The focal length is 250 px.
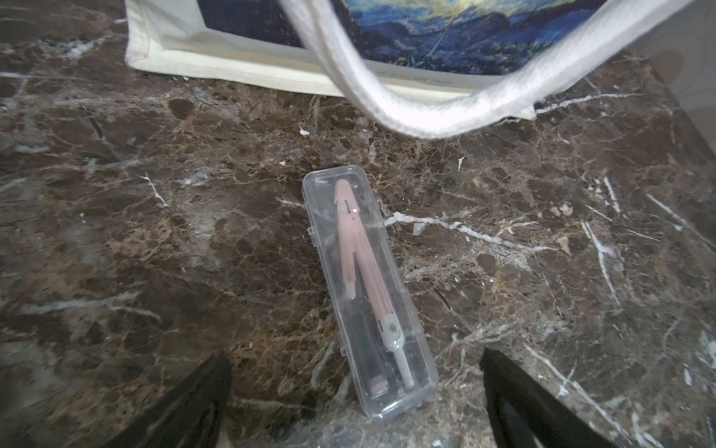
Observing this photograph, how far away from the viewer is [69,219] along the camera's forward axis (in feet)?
0.452

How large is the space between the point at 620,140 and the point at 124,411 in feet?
1.587

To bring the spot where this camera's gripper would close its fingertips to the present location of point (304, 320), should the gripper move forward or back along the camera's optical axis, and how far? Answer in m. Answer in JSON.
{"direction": "forward", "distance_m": 0.052}

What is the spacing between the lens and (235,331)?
138mm

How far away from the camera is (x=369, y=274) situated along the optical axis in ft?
0.506

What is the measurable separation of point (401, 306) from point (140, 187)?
0.570ft

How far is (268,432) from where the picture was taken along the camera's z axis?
126 mm

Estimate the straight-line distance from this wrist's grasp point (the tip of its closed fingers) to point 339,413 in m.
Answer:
0.062

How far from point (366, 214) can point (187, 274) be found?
11.1cm

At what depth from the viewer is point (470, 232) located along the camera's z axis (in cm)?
19.5

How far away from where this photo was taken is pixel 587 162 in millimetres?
262

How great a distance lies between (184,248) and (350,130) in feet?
0.458

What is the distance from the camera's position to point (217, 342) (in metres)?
0.134

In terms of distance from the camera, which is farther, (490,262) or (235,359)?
(490,262)

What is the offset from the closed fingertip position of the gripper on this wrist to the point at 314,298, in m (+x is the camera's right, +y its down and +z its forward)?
(-0.025, -0.008, 0.058)

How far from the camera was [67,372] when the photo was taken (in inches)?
4.59

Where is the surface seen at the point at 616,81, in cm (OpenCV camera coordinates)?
(35.3, -17.9, 33.6)

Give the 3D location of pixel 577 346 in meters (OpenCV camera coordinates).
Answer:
(0.163, 0.084, 0.183)

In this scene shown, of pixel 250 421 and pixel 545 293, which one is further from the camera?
pixel 545 293

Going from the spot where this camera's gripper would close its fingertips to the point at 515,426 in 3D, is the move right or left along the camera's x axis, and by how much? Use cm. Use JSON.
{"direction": "right", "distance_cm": 5.2}

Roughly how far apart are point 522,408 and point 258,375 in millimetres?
120

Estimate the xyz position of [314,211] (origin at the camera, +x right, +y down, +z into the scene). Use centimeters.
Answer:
(-2.7, -0.7, 16.7)

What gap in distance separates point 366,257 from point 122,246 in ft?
0.453

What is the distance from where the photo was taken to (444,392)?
0.495 ft

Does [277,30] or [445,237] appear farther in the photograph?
[445,237]
